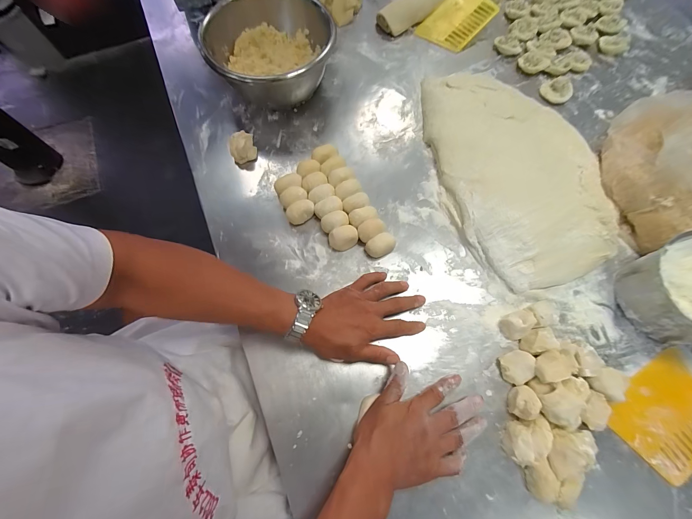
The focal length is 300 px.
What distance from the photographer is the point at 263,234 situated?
517mm

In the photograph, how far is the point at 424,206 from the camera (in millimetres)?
537

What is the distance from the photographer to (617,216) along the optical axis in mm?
496

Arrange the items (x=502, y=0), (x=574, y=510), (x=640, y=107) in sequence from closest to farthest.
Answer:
(x=574, y=510) → (x=640, y=107) → (x=502, y=0)

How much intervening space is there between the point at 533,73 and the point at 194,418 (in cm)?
88.0

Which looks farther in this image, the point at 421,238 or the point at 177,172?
the point at 177,172

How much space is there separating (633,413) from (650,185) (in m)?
0.340

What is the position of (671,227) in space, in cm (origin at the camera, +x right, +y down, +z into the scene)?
(50.3, -4.9, 45.8)

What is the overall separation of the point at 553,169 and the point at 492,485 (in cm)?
49.5

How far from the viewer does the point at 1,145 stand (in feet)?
4.512

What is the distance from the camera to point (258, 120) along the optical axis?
1.987 ft

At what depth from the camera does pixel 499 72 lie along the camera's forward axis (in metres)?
0.650

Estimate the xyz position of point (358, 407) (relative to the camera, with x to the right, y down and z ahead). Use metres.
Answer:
(0.017, 0.209, 0.418)

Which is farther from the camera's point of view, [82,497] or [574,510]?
[574,510]

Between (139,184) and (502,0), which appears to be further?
(139,184)

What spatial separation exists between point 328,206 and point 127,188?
1825 mm

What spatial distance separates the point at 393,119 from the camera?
609 millimetres

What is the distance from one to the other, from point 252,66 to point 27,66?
7.076 ft

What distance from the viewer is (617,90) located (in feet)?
2.110

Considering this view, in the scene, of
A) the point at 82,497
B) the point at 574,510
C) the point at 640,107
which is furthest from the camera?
the point at 640,107

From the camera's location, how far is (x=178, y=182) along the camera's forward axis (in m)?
1.675

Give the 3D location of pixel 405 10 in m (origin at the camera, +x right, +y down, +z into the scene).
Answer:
(0.141, -0.583, 0.696)

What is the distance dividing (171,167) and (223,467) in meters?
1.799
